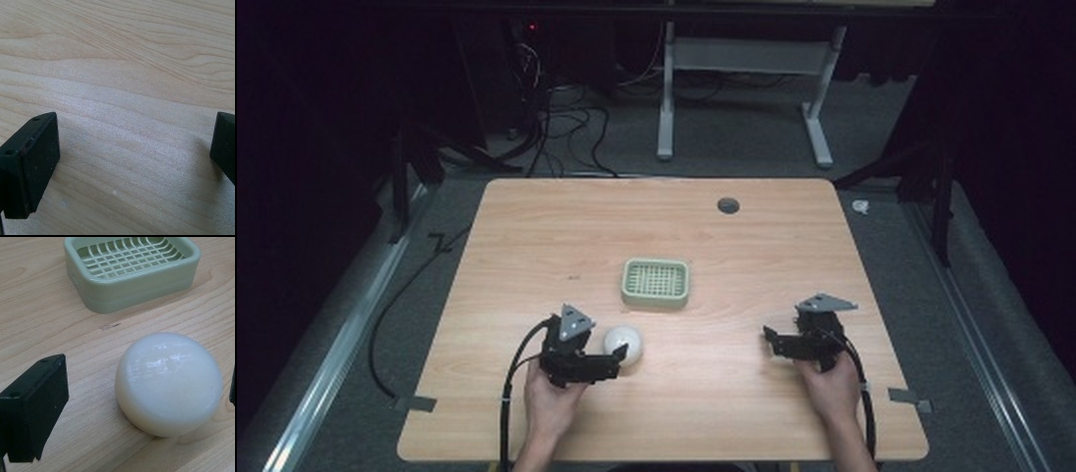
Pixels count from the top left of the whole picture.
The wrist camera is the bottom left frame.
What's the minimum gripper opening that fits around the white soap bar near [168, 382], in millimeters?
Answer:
Roughly 64 millimeters.
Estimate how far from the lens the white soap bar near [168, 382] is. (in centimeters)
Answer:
Roughly 12.1 centimeters.
